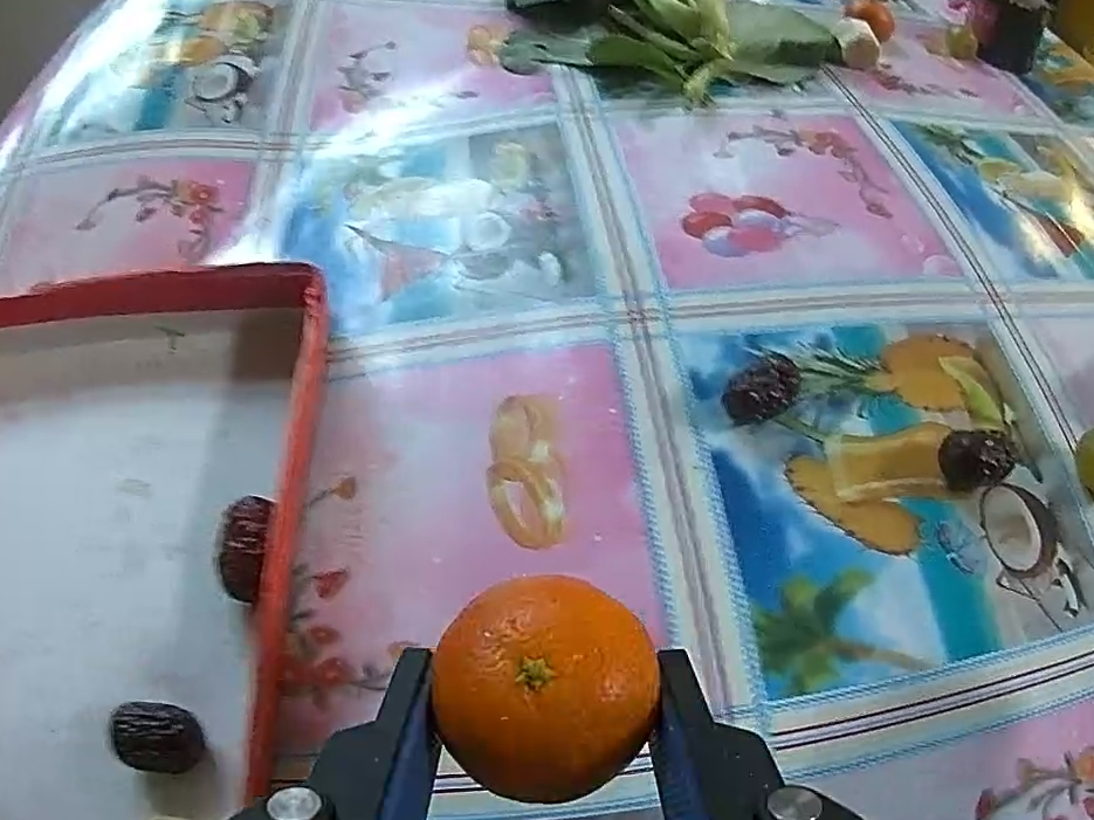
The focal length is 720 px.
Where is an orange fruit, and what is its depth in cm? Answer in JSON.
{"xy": [542, 670], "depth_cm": 10.0}
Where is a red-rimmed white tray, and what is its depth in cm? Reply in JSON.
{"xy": [55, 454], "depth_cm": 22.1}
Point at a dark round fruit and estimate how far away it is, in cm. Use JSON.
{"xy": [158, 739], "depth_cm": 15.9}
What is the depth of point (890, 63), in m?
0.352
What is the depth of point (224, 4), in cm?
33.4
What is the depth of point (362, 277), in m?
0.265
